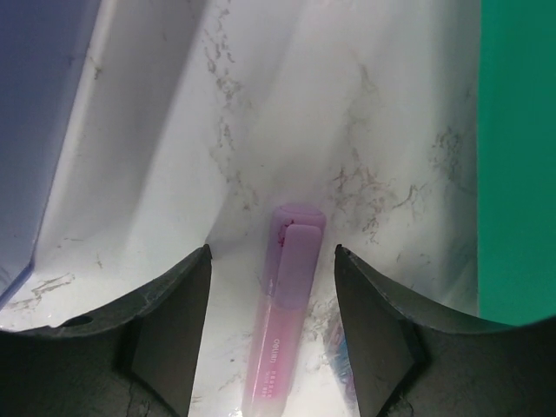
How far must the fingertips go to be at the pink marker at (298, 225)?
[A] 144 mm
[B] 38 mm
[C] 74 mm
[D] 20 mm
D

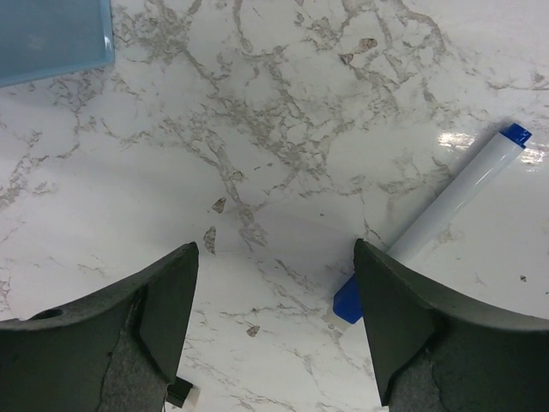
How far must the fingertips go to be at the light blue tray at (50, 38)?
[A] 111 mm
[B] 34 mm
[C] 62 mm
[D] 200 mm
A

